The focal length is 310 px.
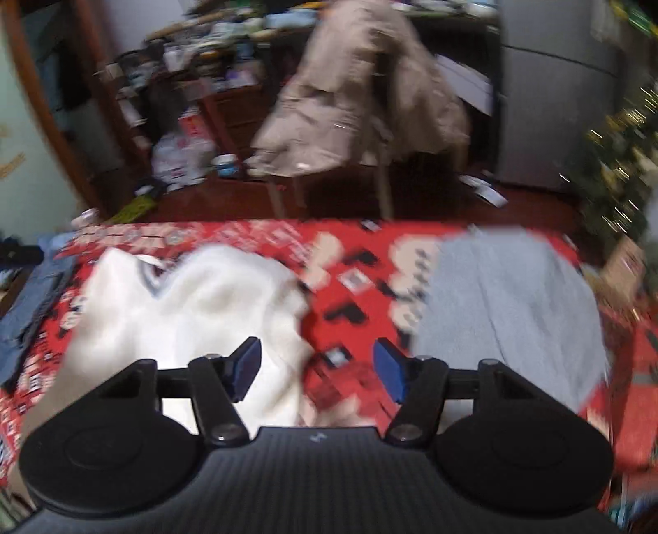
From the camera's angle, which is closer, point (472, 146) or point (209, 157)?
point (472, 146)

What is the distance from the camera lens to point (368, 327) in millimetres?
272

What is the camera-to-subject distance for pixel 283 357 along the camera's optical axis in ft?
0.771

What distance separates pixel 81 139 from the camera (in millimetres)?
2276

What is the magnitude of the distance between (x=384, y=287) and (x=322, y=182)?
1.198 m

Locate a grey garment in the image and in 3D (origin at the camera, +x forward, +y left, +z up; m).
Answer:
(510, 304), at (0.199, -0.148, -0.027)

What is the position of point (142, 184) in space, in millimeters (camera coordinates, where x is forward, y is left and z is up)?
(1917, 1290, 621)

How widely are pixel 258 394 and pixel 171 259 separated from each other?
0.274m

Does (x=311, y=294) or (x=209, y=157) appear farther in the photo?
(x=209, y=157)

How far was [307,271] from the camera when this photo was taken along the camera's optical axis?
1.115 ft

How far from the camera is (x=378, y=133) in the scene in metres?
0.726

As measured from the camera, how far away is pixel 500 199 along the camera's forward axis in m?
1.080

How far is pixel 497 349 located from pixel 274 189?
0.823 m

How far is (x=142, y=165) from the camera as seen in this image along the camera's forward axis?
1.905 m

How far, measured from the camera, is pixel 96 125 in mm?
2239

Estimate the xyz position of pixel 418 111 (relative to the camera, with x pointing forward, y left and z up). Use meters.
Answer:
(0.697, -0.266, 0.416)

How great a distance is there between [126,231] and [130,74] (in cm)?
188.4

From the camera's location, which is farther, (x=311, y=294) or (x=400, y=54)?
(x=400, y=54)
